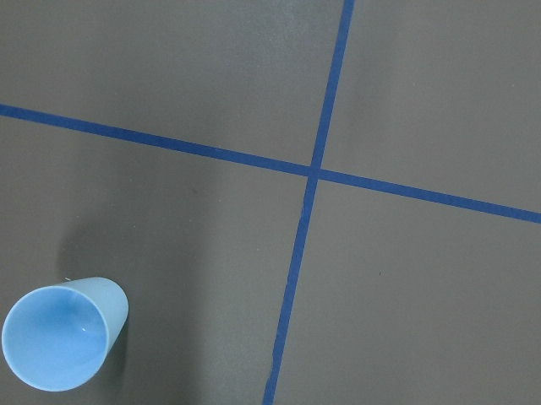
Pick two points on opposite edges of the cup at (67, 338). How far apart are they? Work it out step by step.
Real size ≈ 7.8 cm
Edge pixels: (56, 285), (78, 385)
Size in pixels = sqrt((78 - 56)^2 + (385 - 285)^2) = 102 px
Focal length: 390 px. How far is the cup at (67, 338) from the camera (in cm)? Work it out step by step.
Depth = focal length * real size / size in pixels = 390 * 7.8 / 102 = 29.8 cm
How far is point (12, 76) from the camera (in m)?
0.352
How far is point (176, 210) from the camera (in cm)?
36.4
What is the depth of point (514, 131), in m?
0.381
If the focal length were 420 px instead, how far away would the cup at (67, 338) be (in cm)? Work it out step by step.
Depth = focal length * real size / size in pixels = 420 * 7.8 / 102 = 32.1 cm
